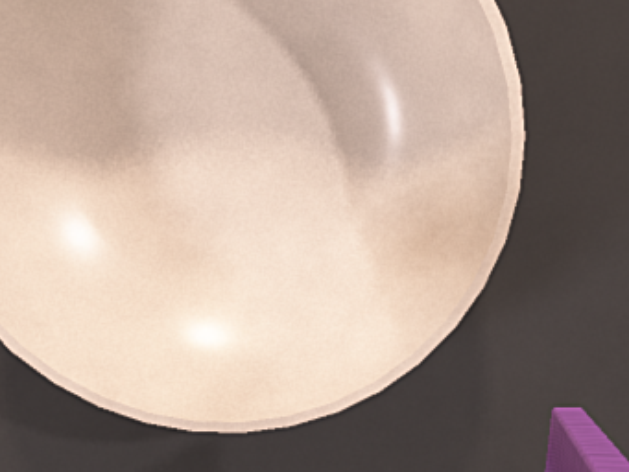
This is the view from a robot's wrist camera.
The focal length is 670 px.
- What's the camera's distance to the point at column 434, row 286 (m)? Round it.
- 0.18 m, roughly.
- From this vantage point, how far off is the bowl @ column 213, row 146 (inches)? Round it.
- It's roughly 8 in from the lens.
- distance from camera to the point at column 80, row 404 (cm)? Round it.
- About 22 cm.
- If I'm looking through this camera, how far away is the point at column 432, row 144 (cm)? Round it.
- Around 18 cm.
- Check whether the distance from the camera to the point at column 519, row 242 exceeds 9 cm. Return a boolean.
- true
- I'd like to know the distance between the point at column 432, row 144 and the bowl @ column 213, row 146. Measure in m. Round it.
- That's roughly 0.06 m.
